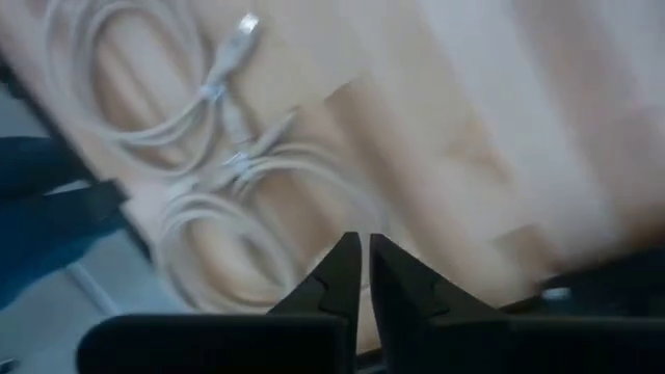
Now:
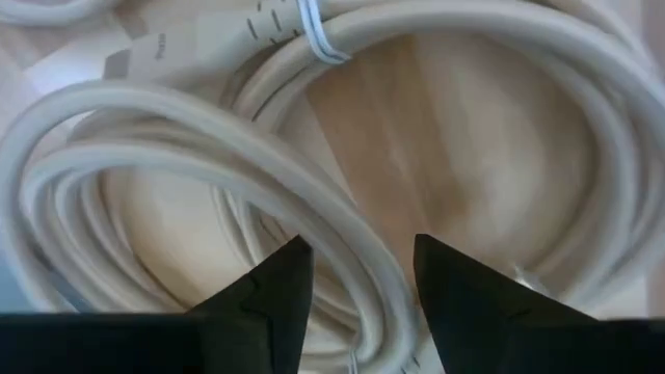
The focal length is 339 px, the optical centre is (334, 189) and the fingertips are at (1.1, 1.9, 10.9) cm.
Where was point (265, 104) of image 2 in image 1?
[239, 193]
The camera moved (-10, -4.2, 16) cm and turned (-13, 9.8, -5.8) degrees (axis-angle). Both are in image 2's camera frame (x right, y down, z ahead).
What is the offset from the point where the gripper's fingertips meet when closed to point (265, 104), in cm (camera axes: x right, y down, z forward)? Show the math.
Same point in image 1: (239, 193)
Lens distortion: small
Without the rotation = (239, 193) rotated by (13, -9.8, 5.8) degrees = (173, 99)
Shift in x = 173 − 265 = -92 px
Pixels from centre = 173 − 334 = -161 px
Depth = (focal length × move right − pixels from centre × move ahead) / shift = (339 × (-10) − (-161) × 16) / (-92) = (-3390 − (-2576)) / (-92) = -814 / (-92) = 8.8 cm
Right of the camera = (x − centre x) × depth / focal length = (265 − 334) × 8.8 / 339 = -1.8 cm
Down from the camera = (y − centre y) × depth / focal length = (104 − 189) × 8.8 / 339 = -2.2 cm
From the fingertips = (right, down, depth) − fingertips = (-1.8, -2.2, 8.8) − (1.1, 1.9, 10.9) = (-2.9, -4.1, -2.1) cm
If I closed now, would that point be between the fingertips? no
